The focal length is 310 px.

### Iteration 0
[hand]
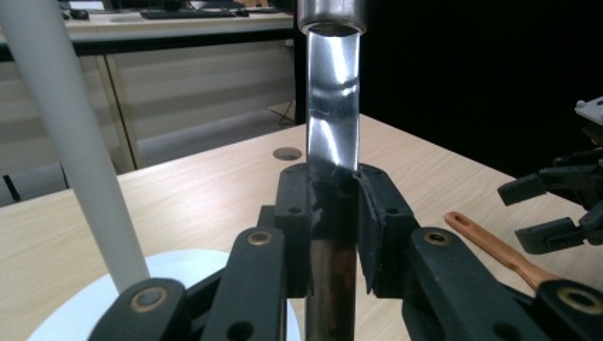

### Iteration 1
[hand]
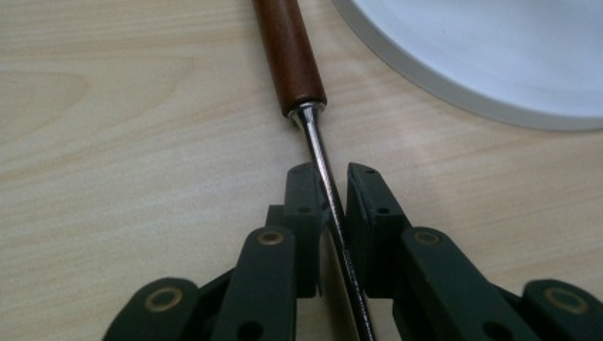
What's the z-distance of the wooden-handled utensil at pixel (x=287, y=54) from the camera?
0.4ft.
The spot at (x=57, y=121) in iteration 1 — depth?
0.4ft.
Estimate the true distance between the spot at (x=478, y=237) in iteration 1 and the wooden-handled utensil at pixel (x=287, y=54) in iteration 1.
0.3ft.
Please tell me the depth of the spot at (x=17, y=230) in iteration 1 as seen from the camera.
0.4ft.
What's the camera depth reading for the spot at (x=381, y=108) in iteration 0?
4.8ft.
